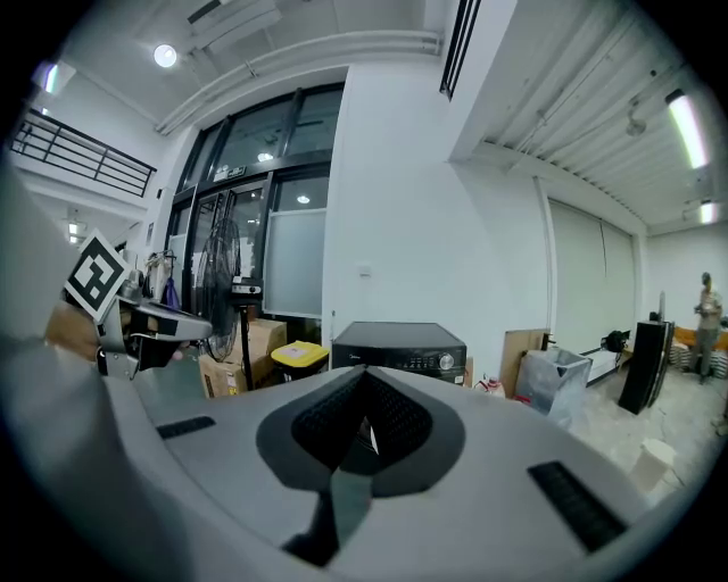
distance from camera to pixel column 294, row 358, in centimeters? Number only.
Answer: 118.8
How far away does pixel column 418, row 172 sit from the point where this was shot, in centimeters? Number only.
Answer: 147.2
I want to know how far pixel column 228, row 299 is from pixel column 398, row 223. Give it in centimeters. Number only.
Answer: 138.7
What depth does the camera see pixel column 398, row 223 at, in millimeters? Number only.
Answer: 1481
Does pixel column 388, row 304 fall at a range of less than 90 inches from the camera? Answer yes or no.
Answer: yes
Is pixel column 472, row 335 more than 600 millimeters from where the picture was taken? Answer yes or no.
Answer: yes
